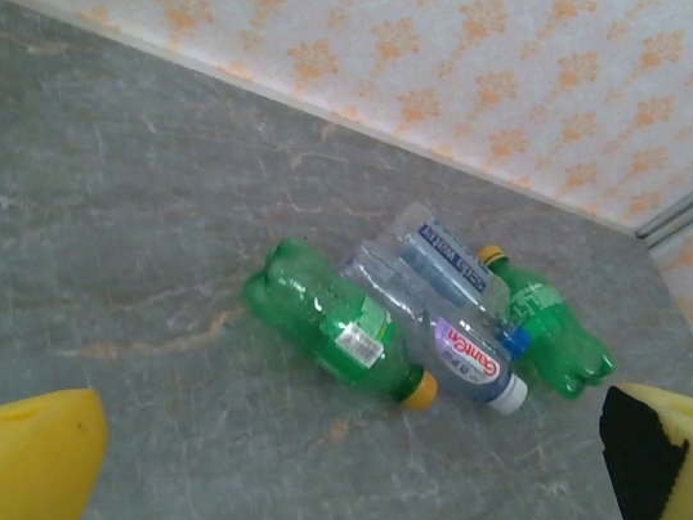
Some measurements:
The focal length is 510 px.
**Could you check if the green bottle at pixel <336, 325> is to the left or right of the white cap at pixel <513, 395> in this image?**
Left

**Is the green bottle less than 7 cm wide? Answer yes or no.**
Yes

